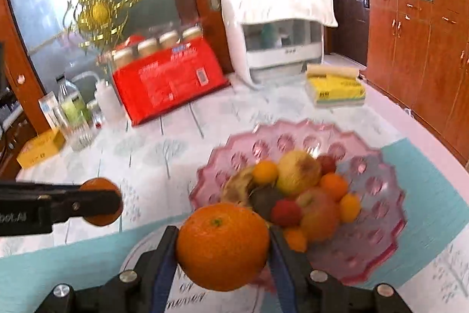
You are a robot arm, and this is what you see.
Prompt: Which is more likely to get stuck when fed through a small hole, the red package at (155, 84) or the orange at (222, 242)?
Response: The red package

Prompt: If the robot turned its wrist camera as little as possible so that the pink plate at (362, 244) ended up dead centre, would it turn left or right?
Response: Right

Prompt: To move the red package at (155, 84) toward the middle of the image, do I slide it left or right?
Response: Right

